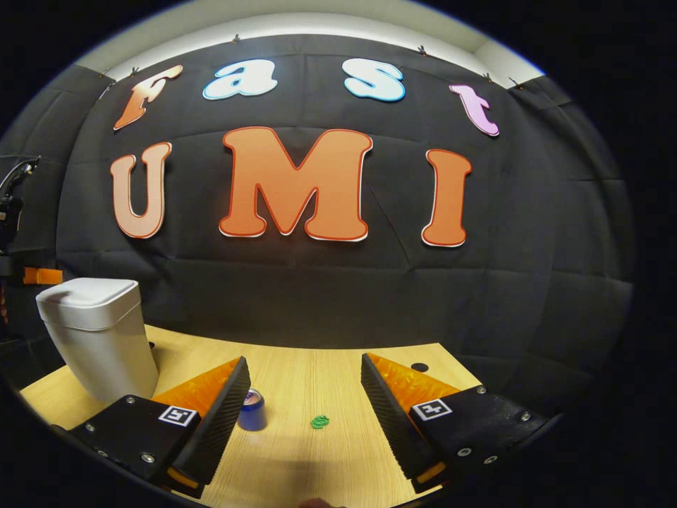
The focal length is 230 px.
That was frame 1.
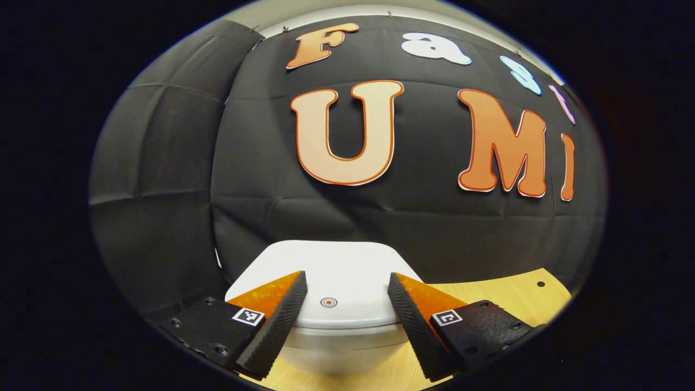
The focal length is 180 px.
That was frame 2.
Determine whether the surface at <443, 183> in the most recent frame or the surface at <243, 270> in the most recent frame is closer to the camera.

the surface at <443, 183> in the most recent frame

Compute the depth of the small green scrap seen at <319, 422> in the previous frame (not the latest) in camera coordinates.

about 35.2 centimetres

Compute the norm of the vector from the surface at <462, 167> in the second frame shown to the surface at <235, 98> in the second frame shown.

about 83.1 centimetres

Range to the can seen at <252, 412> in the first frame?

about 27.5 centimetres

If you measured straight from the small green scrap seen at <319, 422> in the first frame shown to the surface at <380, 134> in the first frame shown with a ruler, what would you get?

about 82.9 centimetres

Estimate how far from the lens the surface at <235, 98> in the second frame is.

about 47.1 centimetres

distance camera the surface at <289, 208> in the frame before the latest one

about 55.1 centimetres

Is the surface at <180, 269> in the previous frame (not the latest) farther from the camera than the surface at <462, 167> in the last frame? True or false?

true

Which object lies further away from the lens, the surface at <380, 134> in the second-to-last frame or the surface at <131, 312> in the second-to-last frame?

the surface at <380, 134> in the second-to-last frame

